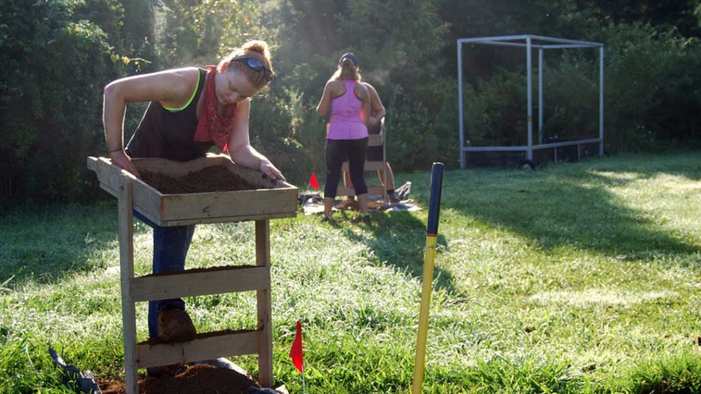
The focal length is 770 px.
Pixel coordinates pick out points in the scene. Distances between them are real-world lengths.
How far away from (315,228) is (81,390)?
4481mm

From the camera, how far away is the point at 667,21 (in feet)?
91.2

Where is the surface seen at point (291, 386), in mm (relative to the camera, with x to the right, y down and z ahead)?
(-283, 914, 3719)

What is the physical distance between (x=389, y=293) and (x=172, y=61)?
7.88m

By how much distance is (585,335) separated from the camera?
4.41 meters

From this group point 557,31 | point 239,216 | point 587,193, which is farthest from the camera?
point 557,31

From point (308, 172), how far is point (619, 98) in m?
9.89

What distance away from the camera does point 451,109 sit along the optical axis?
17.2 meters

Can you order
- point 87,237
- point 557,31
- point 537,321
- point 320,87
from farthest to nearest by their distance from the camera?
point 557,31 > point 320,87 > point 87,237 > point 537,321

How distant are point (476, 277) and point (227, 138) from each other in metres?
2.93

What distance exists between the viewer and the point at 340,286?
5.30 m

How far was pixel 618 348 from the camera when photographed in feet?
13.8

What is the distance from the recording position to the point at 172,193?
3398mm

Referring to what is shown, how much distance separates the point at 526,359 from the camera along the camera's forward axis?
3.81 m

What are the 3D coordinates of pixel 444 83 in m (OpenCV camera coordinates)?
(2.25, -2.71, 18.41)

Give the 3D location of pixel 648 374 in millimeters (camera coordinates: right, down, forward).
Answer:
(1396, 832, 3607)

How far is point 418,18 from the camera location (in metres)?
18.0

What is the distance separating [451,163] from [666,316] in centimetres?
1108

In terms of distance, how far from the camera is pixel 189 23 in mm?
12352

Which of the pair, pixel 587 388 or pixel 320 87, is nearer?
pixel 587 388

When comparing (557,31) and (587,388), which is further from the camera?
(557,31)

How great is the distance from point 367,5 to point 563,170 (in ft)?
20.8

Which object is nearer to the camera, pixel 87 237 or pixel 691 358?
pixel 691 358
